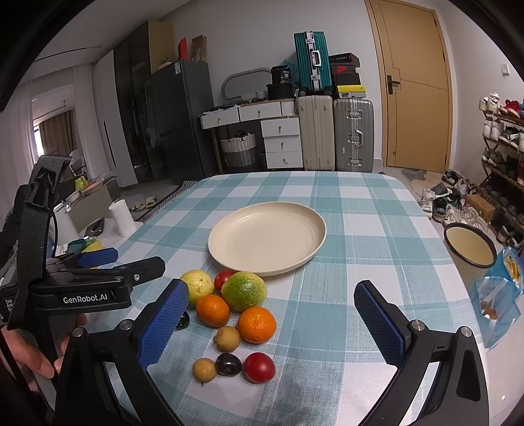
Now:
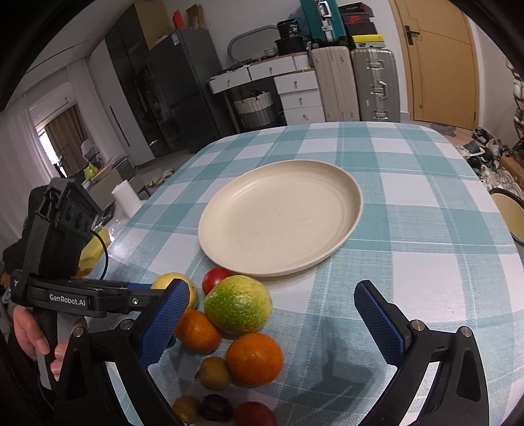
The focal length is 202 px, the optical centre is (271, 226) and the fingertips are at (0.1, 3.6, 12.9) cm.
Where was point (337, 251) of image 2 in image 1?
[308, 263]
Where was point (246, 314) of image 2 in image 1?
[253, 292]
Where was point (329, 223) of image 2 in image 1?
[302, 246]
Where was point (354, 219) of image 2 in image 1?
[319, 243]
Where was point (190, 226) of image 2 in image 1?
[195, 245]
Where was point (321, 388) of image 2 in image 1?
[303, 346]
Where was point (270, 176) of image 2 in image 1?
[261, 212]
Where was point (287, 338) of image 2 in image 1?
[276, 315]
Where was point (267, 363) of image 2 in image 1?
[267, 327]
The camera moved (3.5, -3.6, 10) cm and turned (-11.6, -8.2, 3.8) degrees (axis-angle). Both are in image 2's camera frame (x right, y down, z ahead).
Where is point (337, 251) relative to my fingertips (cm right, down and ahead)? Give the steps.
In image 1: (308, 263)
Lens distortion: small
Without the rotation = (308, 263) rotated by (11.6, 8.2, -3.8) degrees = (339, 219)
Shift in y = 219 - 251 = -32 px
Pixels from centre = 219 - 226 = -7 px
Depth = (focal length · move down - pixels from centre · move ahead) / shift = (202 · (-3.6) - (-7) · 10) / (-32) = (-727.2 - (-70)) / (-32) = -657.2 / (-32) = 20.5 cm
Right of the camera ≈ 7.0 cm
Down from the camera ≈ 2.6 cm
Offset = (right, down, depth) - fingertips = (7.0, 2.6, 20.5) - (0.1, 3.6, 12.9) = (6.9, -1.0, 7.6) cm
Would the fingertips close on that exact spot? no
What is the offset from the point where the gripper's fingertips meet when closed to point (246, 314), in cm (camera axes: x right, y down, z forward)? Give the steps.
In image 1: (253, 292)
Lens distortion: small
Without the rotation = (253, 292) rotated by (11.6, 8.2, -3.8) degrees = (285, 249)
Shift in y = 249 - 314 = -65 px
Pixels from centre = 249 - 226 = 23 px
Depth = (focal length · move down - pixels from centre · move ahead) / shift = (202 · (-3.6) - 23 · 10) / (-65) = (-727.2 - 230) / (-65) = -957.2 / (-65) = 14.7 cm
Right of the camera ≈ -1.9 cm
Down from the camera ≈ 6.9 cm
Offset = (right, down, depth) - fingertips = (-1.9, 6.9, 14.7) - (0.1, 3.6, 12.9) = (-2.0, 3.3, 1.8) cm
Would the fingertips close on that exact spot? no
